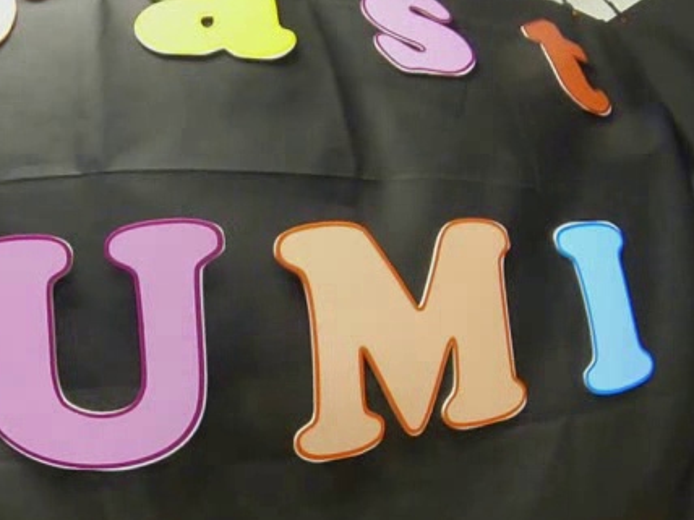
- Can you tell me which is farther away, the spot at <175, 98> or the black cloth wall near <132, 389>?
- The spot at <175, 98>.
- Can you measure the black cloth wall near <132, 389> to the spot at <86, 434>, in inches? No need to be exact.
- 3 inches.
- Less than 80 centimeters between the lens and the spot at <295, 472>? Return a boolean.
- True
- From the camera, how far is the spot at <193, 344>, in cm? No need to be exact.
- 56 centimeters.
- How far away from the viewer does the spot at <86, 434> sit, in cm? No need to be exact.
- 49 centimeters.
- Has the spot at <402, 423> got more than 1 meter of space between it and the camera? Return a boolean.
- False
